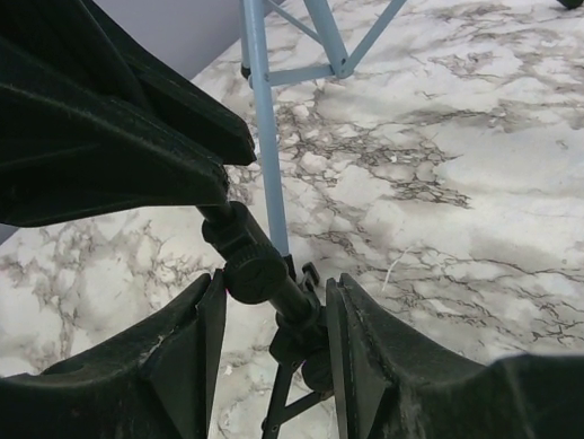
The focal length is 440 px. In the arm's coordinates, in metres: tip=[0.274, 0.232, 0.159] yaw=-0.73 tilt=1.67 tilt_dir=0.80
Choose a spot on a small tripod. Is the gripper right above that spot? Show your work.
Small tripod: pixel (259, 277)
Spot straight below the gripper: (279, 284)
Offset right in the image ≈ -0.004 m
Offset up in the image ≈ 0.002 m
Image right, in the arm's axes = (cos(yaw), sin(yaw)) = (cos(-0.73), sin(-0.73)) = (0.745, -0.667)
Image up, in the arm's axes = (-sin(yaw), cos(yaw)) = (0.667, 0.745)
Move = offset right × image right + offset up × image up = -0.004 × (0.745, -0.667) + 0.002 × (0.667, 0.745) = (-0.002, 0.004) m
Target = tip + move = (0.274, 0.232) + (-0.002, 0.004) = (0.272, 0.236) m
Length of the move = √((-0.002)² + 0.004²) = 0.004 m
Lined up (within 0.02 m)? 0.004 < 0.02, so yes
